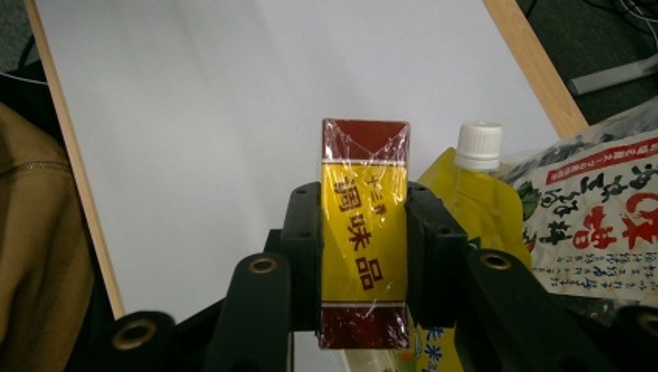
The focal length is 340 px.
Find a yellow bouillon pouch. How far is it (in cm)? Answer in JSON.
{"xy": [363, 144], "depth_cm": 9.3}
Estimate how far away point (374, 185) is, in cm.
9.3
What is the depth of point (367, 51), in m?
0.399
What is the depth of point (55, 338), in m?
0.312
